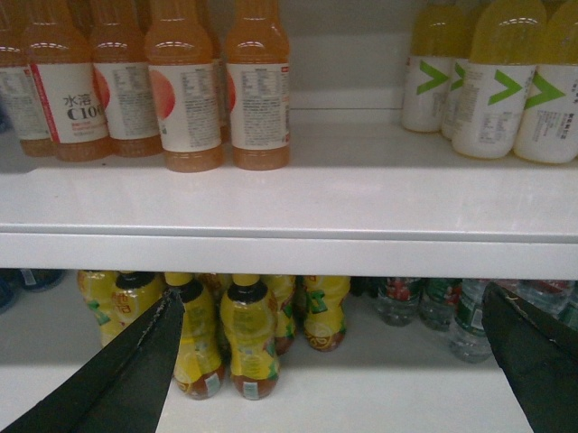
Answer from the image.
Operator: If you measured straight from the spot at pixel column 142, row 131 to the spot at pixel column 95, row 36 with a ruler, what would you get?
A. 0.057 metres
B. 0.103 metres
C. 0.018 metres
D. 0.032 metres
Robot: B
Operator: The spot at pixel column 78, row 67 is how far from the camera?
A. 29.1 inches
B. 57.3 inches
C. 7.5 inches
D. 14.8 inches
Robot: D
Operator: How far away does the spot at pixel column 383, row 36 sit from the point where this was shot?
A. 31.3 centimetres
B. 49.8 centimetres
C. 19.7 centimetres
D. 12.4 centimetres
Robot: B
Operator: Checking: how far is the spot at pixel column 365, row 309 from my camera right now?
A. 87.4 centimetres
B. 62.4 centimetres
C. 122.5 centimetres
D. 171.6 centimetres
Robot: B
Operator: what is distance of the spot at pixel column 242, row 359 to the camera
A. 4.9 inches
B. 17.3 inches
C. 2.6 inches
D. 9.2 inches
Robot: B
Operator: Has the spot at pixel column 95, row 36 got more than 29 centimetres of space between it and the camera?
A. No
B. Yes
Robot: B
